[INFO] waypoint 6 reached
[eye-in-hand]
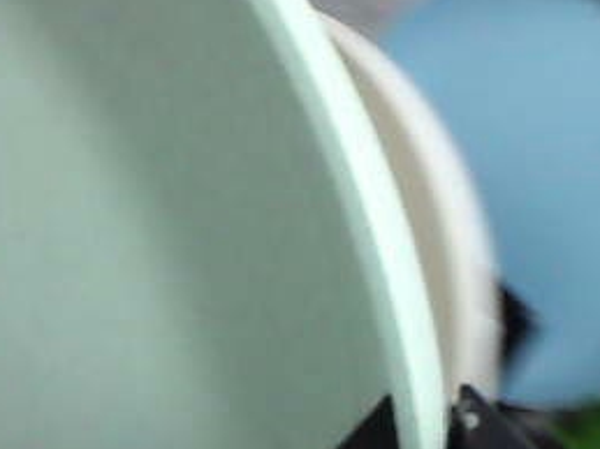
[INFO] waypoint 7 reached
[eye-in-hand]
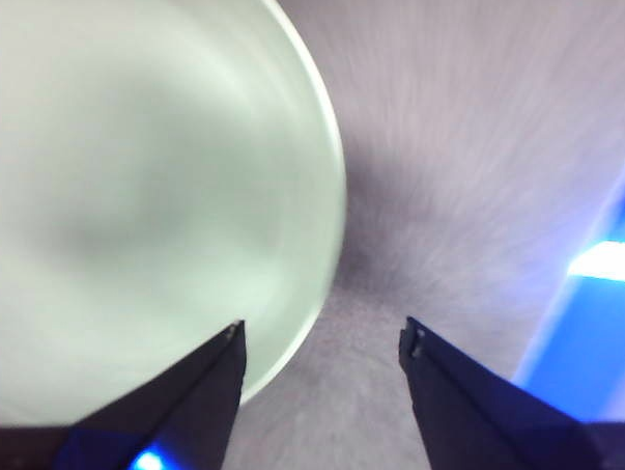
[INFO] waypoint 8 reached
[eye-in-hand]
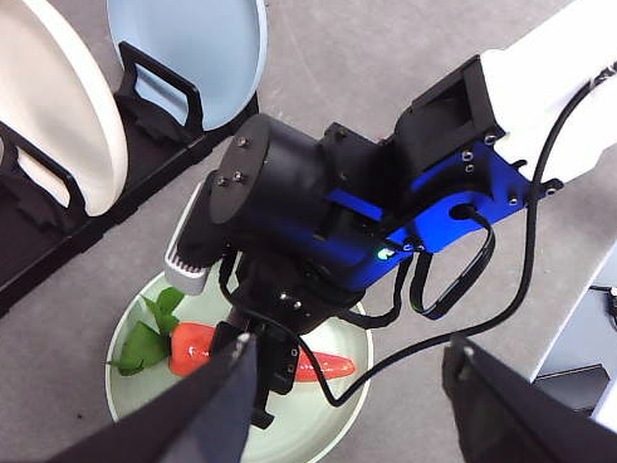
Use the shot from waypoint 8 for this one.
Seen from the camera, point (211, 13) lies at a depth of 54.9 centimetres.
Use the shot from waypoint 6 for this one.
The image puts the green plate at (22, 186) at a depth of 18.2 centimetres.
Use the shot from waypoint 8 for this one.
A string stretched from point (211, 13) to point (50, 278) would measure 28.1 centimetres.
